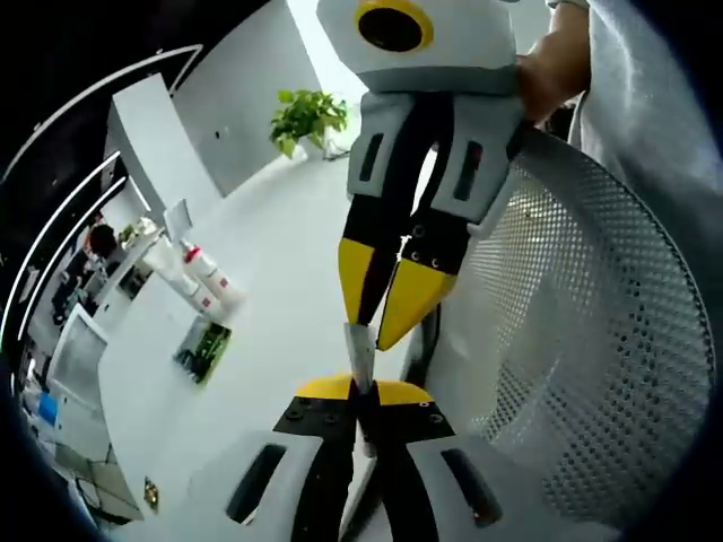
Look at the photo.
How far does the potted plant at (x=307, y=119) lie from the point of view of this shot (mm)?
About 854 mm from the camera.
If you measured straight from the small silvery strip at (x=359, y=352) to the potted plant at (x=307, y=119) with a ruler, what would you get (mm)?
~1044 mm
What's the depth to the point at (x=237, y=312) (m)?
It's about 0.384 m away.
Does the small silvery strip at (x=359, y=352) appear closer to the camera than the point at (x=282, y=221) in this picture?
Yes
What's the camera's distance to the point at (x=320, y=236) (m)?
Its depth is about 0.472 m.
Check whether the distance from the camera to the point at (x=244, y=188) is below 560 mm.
No
